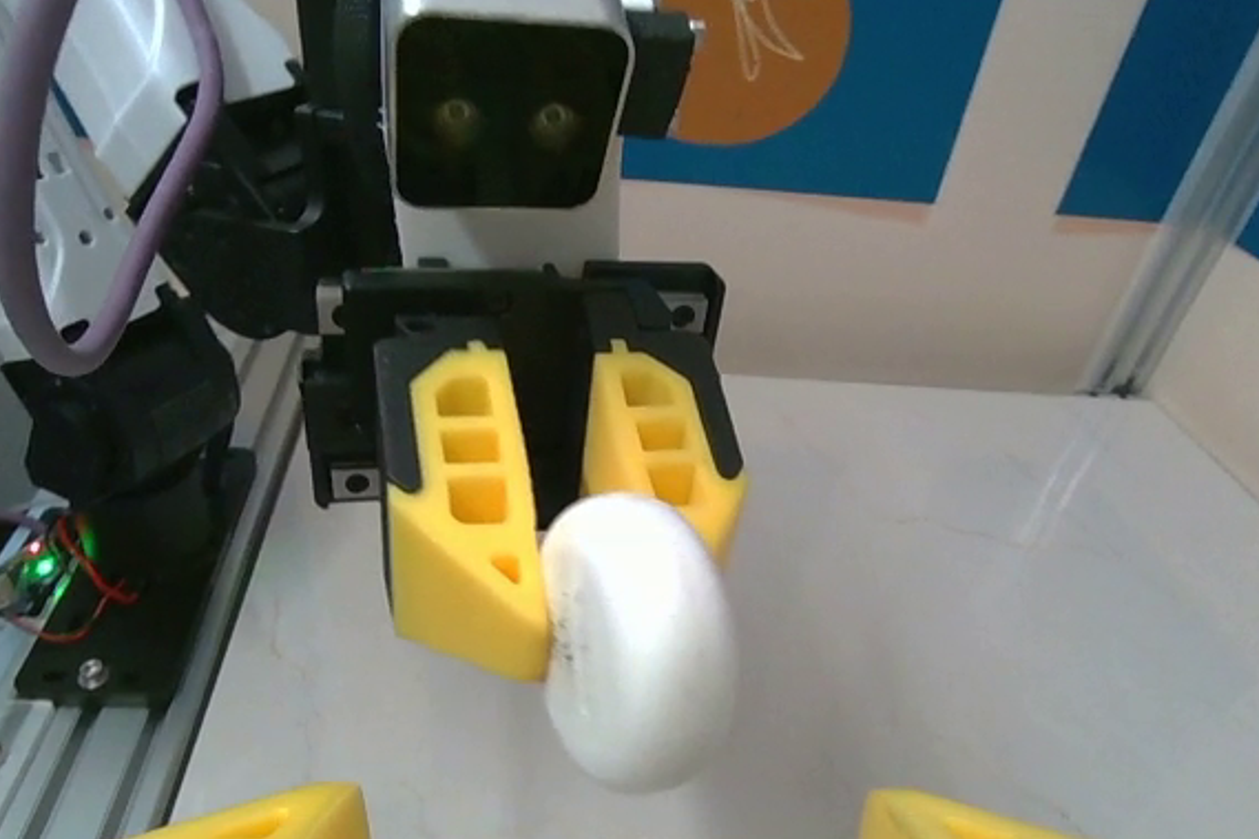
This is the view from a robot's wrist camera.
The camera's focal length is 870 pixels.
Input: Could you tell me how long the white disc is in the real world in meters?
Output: 0.045 m.
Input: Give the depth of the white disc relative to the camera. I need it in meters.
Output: 0.124 m.
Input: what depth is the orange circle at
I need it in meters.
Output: 0.628 m.
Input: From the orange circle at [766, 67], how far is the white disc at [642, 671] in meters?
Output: 0.623 m.
